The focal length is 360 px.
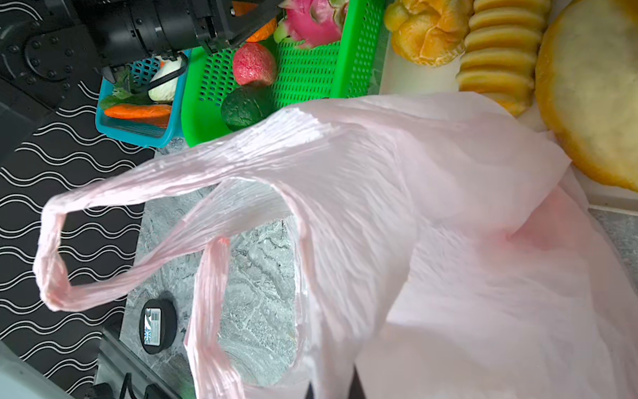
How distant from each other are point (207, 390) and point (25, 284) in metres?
0.675

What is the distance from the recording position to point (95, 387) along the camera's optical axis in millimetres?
715

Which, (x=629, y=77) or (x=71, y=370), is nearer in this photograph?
(x=629, y=77)

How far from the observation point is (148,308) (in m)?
0.636

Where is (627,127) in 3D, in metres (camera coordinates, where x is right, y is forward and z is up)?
(0.205, 0.227, 0.045)

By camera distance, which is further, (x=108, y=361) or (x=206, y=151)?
(x=108, y=361)

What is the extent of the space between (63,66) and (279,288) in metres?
0.324

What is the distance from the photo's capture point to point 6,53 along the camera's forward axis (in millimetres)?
295

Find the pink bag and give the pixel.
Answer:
(478, 278)

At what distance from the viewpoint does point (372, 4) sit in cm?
34.6

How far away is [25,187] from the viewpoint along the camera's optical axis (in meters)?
0.635

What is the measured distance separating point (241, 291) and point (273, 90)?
27.3 cm

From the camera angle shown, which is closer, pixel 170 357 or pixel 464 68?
pixel 464 68

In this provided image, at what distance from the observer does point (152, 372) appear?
0.651 meters

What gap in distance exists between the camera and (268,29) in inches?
18.39

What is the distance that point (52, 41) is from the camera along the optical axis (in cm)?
30.9

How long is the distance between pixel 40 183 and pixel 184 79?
0.368 meters

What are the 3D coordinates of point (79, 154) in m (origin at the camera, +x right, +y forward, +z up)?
(-0.444, 0.686, 0.080)
